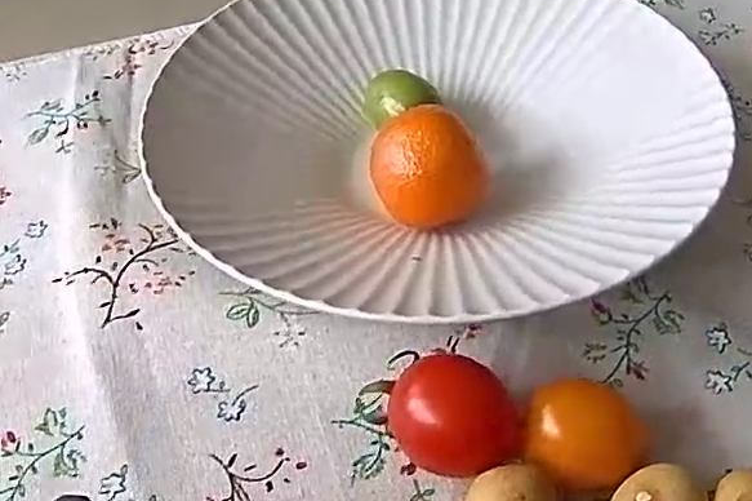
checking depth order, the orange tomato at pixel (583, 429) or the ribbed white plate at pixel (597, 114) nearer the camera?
orange tomato
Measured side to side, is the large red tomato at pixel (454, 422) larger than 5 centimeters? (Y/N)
N.
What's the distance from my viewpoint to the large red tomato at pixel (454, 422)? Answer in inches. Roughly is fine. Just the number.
10
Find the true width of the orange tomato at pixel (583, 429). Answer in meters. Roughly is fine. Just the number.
0.03
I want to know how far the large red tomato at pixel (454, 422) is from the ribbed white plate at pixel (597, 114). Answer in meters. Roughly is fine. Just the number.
0.15
